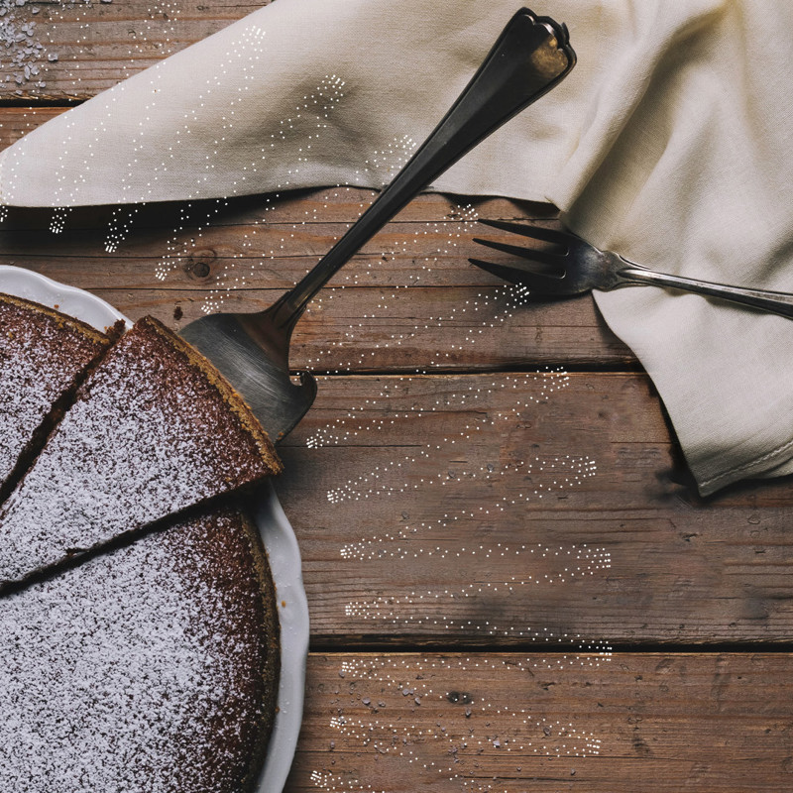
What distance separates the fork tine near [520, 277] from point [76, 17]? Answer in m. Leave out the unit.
0.224

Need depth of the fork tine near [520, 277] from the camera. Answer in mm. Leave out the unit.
463

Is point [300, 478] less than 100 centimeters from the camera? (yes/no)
yes

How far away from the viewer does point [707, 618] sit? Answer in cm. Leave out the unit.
46.3

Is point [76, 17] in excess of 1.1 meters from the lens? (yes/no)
no

